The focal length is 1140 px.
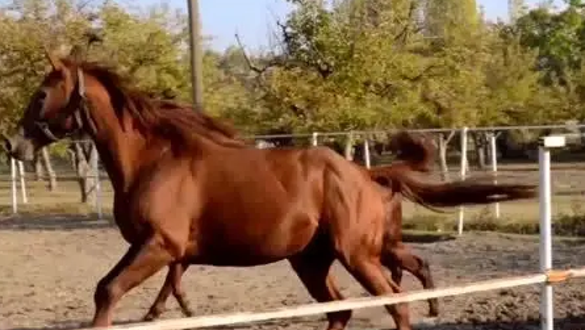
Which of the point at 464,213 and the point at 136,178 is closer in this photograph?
the point at 136,178

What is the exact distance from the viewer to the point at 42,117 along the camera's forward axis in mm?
8000

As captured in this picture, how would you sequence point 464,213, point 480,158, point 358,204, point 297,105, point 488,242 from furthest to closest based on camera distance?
point 480,158
point 297,105
point 464,213
point 488,242
point 358,204

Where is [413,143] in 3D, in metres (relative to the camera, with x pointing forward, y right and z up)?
(8.15, 0.87, 0.15)

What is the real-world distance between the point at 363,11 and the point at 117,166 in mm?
17304

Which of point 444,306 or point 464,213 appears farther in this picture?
point 464,213

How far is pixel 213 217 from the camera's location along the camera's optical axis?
7432 mm

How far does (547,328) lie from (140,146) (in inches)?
124

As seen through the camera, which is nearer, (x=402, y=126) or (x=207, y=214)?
(x=207, y=214)

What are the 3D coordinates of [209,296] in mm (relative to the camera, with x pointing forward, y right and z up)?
(11544, -839, -1332)

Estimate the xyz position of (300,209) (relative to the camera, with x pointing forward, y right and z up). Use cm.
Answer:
(740, 5, -29)

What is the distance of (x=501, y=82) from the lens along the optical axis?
42717 mm

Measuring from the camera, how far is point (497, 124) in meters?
38.7

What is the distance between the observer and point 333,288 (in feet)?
25.9

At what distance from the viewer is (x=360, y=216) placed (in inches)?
292

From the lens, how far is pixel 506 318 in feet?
30.5

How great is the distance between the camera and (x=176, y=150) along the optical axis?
304 inches

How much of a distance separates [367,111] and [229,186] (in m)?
15.2

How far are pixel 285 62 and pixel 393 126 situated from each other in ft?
8.59

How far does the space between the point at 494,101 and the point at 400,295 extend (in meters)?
33.1

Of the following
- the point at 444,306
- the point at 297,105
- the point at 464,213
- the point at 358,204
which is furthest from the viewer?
the point at 297,105

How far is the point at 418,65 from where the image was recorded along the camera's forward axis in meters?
24.4

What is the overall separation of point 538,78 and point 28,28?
959 inches
